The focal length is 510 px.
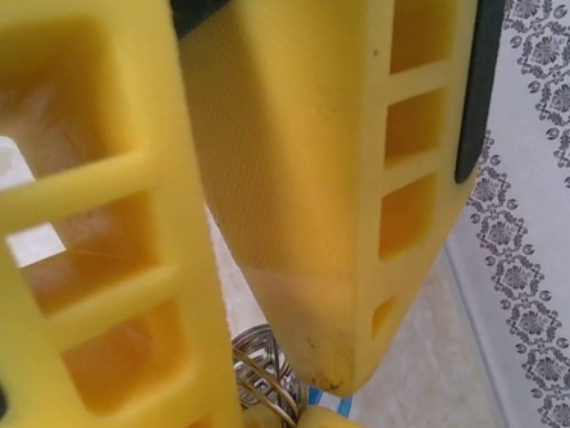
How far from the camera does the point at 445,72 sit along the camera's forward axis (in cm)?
6.2

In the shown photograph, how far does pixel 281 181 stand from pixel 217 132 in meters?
0.015

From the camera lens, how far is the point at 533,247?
24.35 inches

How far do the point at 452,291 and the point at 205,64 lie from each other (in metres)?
0.656

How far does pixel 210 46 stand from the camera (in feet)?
0.239

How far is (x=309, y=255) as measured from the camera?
0.233 ft

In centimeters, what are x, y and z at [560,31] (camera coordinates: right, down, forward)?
(30.9, -20.4, 57.1)

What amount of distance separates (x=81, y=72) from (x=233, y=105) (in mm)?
33

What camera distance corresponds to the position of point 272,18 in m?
0.061

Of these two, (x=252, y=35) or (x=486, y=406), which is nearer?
(x=252, y=35)

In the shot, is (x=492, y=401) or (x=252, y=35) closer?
(x=252, y=35)

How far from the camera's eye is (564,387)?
0.604 m

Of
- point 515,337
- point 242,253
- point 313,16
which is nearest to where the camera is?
point 313,16

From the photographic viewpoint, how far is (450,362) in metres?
0.627

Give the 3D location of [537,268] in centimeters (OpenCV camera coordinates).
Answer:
(31.3, 6.8, 61.8)

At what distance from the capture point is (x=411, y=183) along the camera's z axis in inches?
2.78
